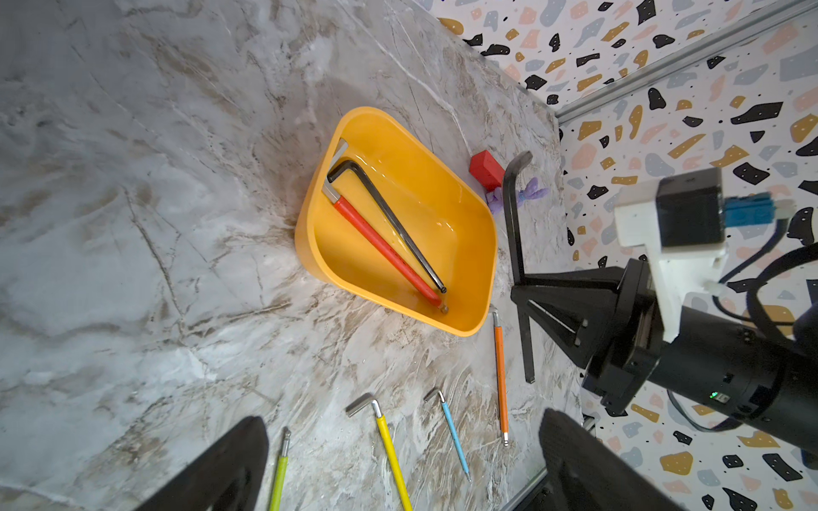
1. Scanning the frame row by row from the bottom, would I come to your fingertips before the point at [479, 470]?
No.
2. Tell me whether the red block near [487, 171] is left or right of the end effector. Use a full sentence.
To center on the red block near [487, 171], the arm must translate right.
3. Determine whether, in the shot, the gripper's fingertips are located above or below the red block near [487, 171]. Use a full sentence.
In the shot, the gripper's fingertips are below the red block near [487, 171].
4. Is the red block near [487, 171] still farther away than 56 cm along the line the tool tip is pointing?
no
